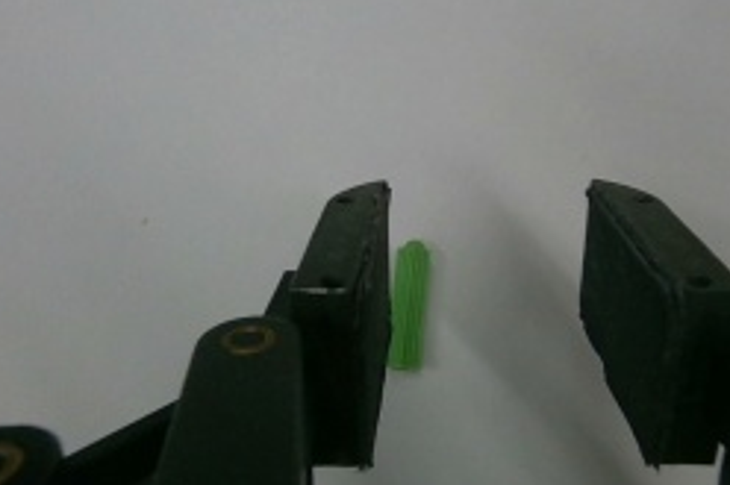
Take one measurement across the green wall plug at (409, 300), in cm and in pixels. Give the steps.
Physical size ≈ 2.6 cm
Edge pixels: (405, 371), (413, 242)
Apparent size = √((413 − 405)² + (371 − 242)²) = 129 px
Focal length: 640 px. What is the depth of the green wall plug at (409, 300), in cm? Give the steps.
Distance = focal length × physical size / apparent size = 640 × 2.6 / 129 = 12.9 cm
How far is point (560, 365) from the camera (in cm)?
12.5
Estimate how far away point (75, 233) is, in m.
0.14
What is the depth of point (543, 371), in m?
0.12
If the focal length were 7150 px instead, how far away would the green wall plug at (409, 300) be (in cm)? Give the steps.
Distance = focal length × physical size / apparent size = 7150 × 2.6 / 129 = 144.1 cm
